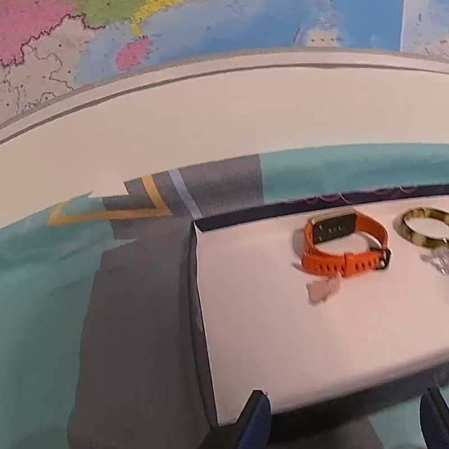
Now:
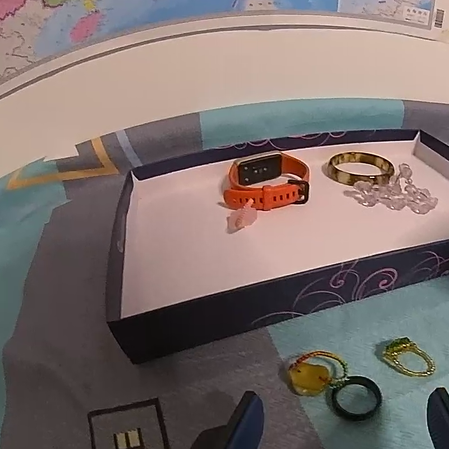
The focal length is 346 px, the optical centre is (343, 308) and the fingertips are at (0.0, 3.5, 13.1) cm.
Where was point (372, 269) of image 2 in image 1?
out of view
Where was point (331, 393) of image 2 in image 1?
out of view
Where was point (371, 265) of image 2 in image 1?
out of view
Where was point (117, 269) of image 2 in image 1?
[202, 354]
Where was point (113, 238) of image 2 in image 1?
[187, 309]
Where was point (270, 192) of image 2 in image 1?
[352, 260]
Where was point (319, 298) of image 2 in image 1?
[419, 388]
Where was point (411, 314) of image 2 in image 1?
out of view
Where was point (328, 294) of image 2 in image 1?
[430, 385]
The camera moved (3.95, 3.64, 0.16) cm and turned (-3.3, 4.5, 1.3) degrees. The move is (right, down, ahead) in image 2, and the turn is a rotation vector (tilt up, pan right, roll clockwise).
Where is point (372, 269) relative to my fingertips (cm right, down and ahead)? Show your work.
Match in image 1: out of view, so can't triangulate
Depth by eye ≈ 17.8 cm
Right of the camera = (x - centre x) · depth / focal length = (372 - 343) · 17.8 / 346 = 1.5 cm
Down from the camera = (y - centre y) · depth / focal length = (269 - 308) · 17.8 / 346 = -2.0 cm
Offset = (right, down, depth) - fingertips = (1.5, -2.0, 17.8) - (0.0, 3.5, 13.1) = (1.5, -5.5, 4.7) cm
Is that point where the fingertips would close? no
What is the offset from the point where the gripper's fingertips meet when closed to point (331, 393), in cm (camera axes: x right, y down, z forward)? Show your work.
Match in image 1: out of view, so can't triangulate
Depth by eye ≈ 15.2 cm
Right of the camera = (x - centre x) · depth / focal length = (331 - 343) · 15.2 / 346 = -0.5 cm
Down from the camera = (y - centre y) · depth / focal length = (393 - 308) · 15.2 / 346 = 3.7 cm
Offset = (right, down, depth) - fingertips = (-0.5, 3.7, 15.2) - (0.0, 3.5, 13.1) = (-0.5, 0.2, 2.1) cm
Is that point where the fingertips would close? no
